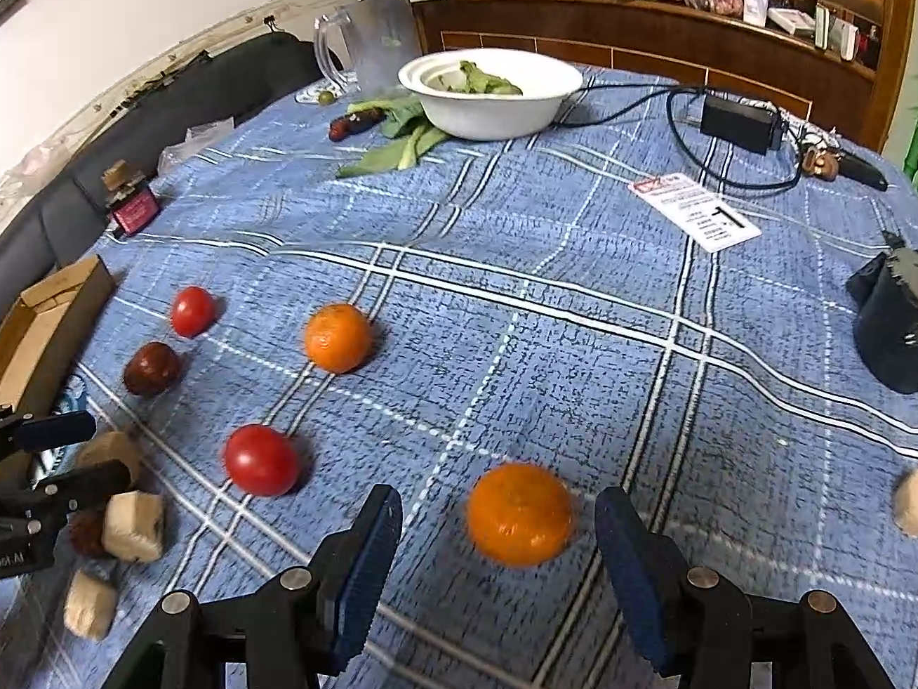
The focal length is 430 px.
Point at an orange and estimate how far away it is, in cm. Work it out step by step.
Position in the image: (519, 513)
Edge pixels: (465, 517), (575, 512)
Size in pixels = √((575 − 465)² + (517 − 512)²) = 110 px
Physical size ≈ 3.5 cm
Depth = focal length × physical size / size in pixels = 430 × 3.5 / 110 = 13.7 cm
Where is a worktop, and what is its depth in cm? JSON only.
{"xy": [554, 321], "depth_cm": 19.6}
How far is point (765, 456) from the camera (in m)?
0.148
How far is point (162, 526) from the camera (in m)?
0.152
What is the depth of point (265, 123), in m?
0.447
